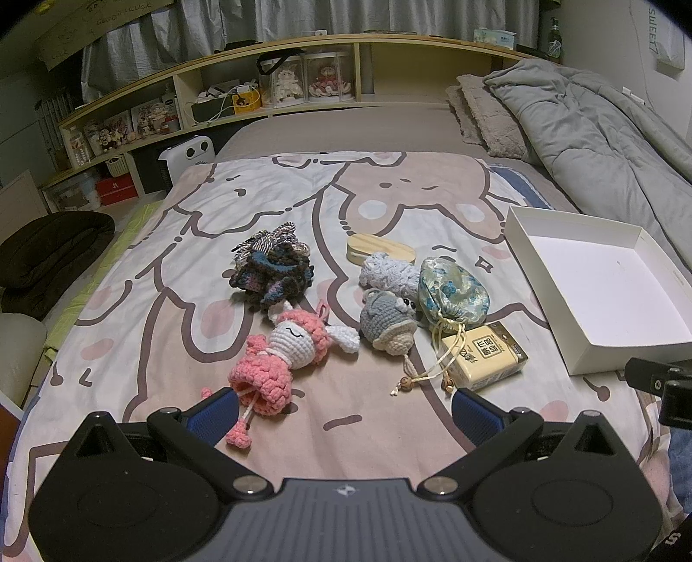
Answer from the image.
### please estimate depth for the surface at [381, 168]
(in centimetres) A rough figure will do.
62 centimetres.

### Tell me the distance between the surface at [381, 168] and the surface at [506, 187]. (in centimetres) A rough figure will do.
26 centimetres.

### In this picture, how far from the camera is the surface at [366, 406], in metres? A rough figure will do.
0.27 metres.

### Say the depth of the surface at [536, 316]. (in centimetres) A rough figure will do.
33 centimetres.

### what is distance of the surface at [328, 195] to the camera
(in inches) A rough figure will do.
21 inches.

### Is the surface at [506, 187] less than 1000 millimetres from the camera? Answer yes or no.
Yes.

